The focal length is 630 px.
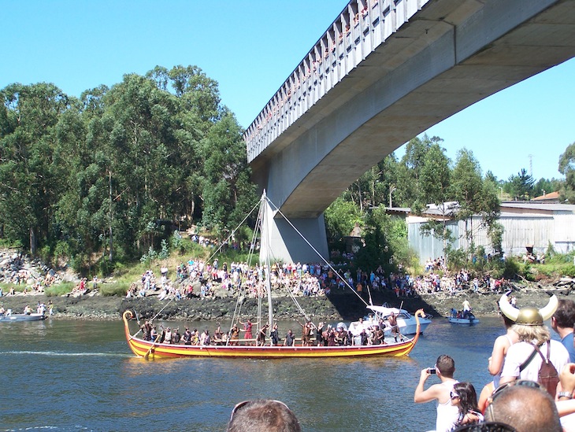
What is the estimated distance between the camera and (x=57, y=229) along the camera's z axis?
5556 cm

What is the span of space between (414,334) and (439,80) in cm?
1776

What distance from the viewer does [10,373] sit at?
85.7 feet

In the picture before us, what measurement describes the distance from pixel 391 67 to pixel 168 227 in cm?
3738

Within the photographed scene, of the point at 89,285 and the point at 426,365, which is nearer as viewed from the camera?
the point at 426,365

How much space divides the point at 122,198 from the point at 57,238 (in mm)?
7885

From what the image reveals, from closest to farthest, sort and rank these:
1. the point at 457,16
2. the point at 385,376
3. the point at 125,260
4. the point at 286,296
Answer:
1. the point at 457,16
2. the point at 385,376
3. the point at 286,296
4. the point at 125,260

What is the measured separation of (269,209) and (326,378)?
2367cm

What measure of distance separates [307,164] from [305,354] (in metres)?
11.8

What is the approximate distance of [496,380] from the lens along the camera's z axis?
6.90 m

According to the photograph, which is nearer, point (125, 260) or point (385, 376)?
point (385, 376)

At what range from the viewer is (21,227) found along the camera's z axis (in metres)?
53.9

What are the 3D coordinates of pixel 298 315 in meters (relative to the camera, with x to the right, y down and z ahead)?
(0.72, 6.71, 42.84)

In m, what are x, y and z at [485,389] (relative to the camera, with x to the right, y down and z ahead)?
(2.19, 1.92, 7.01)

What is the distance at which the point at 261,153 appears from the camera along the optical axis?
45750 millimetres

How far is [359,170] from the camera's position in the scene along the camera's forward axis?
35500mm

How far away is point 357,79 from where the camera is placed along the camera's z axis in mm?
27078

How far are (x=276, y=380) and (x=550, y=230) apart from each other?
38.6 m

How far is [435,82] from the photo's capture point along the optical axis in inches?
864

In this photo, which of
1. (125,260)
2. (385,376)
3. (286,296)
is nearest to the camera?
(385,376)

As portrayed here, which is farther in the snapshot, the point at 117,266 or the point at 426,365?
the point at 117,266

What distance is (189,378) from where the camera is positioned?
83.2ft

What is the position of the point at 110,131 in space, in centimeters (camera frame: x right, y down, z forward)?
(-1450, -697, 5194)
